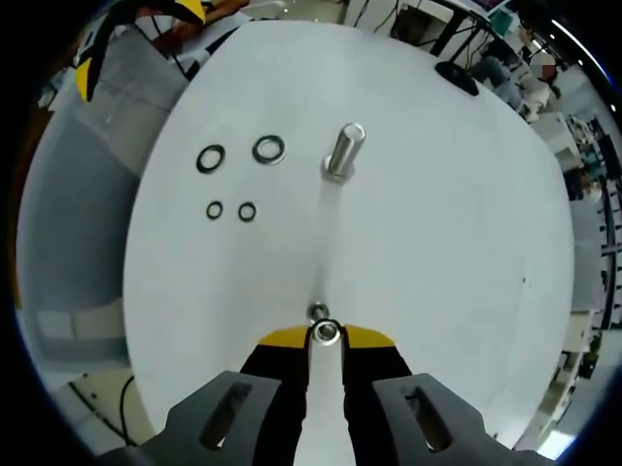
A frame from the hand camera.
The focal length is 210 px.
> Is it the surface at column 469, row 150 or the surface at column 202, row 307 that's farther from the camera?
surface at column 469, row 150
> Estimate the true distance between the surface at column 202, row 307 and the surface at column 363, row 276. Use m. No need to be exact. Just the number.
0.16
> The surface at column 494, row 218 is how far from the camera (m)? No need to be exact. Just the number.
0.22
